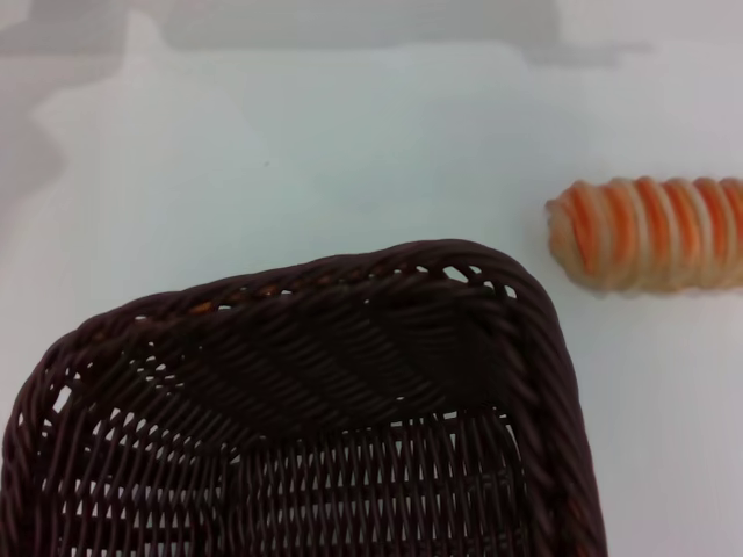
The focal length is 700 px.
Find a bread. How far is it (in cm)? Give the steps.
Position in the image: (650, 232)
Edge pixels: (644, 176), (644, 293)
Size in the image = 293 - 176 = 117 px
Actual size ~ 6.4 cm
Distance = focal length * actual size / size in the image = 700 * 6.4 / 117 = 38.3 cm
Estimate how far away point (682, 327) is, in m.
0.386
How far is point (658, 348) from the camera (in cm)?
37.9
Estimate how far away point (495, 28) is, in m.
0.480
